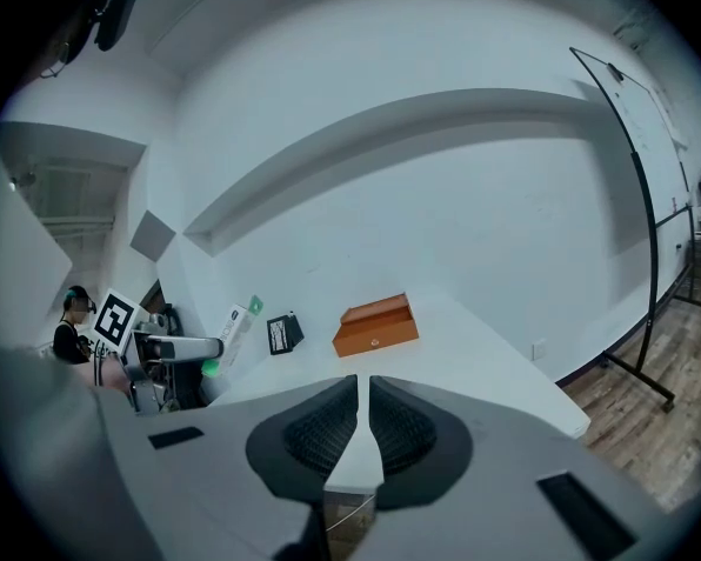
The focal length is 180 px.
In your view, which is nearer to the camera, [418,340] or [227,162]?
[418,340]

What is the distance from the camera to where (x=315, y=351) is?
66.0 centimetres

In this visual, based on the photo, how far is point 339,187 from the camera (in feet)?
2.454

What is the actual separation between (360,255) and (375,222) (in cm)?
15.6

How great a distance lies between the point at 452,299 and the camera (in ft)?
2.142

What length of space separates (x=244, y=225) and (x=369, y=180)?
2.296 feet

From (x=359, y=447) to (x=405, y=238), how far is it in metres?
0.699

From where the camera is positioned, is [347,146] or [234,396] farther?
[347,146]

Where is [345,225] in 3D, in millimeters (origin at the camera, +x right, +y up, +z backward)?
(-24, 242, -762)

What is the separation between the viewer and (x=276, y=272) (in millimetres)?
867

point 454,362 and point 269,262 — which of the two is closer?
point 454,362

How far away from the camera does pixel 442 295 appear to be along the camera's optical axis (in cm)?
70.4

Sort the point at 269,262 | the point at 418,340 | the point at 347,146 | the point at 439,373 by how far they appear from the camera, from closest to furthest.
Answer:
the point at 439,373, the point at 418,340, the point at 347,146, the point at 269,262

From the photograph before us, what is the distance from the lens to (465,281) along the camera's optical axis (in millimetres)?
676

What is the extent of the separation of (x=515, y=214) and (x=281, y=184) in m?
1.115

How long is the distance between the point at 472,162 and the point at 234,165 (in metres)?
1.068

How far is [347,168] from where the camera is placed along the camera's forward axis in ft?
2.393

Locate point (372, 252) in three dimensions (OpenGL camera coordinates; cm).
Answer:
(9.2, 12.1, -75.0)

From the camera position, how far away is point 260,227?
0.861 m

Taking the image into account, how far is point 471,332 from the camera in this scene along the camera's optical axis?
379 mm

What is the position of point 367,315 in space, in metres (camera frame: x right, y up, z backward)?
(0.062, -0.130, -0.642)

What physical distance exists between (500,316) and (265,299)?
3.850ft

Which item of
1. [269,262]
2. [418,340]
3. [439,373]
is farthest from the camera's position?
[269,262]
